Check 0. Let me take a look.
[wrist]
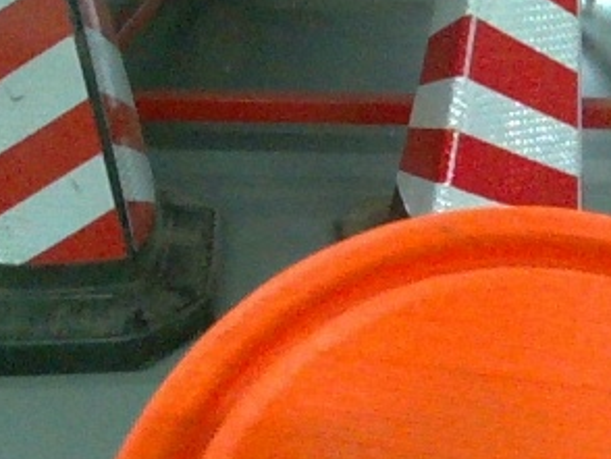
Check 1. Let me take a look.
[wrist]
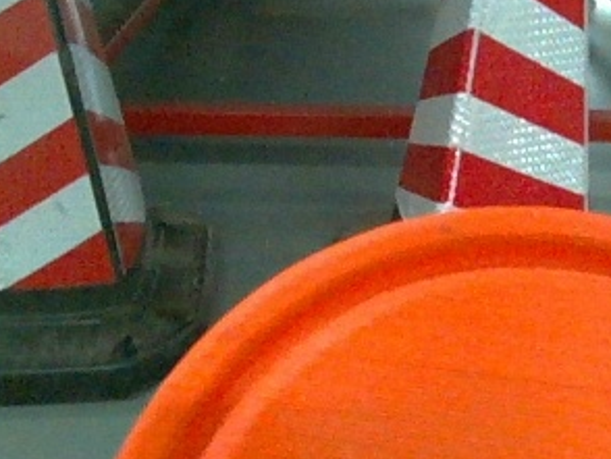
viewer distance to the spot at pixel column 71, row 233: 0.941 m
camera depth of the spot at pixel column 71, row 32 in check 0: 0.909 m
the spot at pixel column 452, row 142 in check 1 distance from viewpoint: 0.939 m
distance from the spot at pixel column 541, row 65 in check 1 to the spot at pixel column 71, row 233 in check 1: 0.547 m
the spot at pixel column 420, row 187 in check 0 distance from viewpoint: 1.062 m
